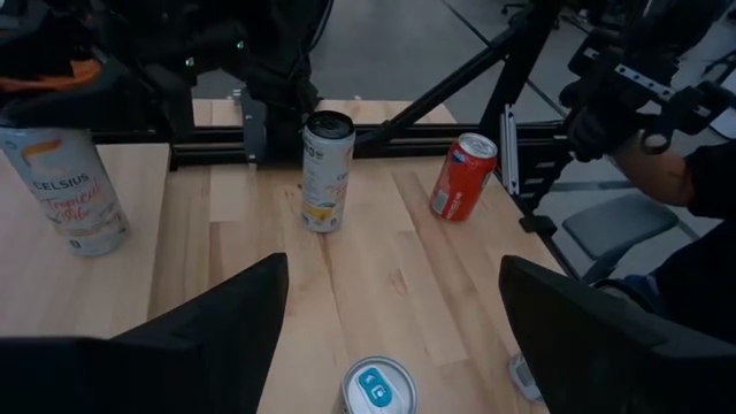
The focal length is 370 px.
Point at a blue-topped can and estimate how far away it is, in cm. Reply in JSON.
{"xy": [380, 389], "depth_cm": 24.7}
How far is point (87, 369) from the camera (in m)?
0.038
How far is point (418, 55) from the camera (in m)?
3.032
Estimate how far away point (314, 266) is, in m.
0.468
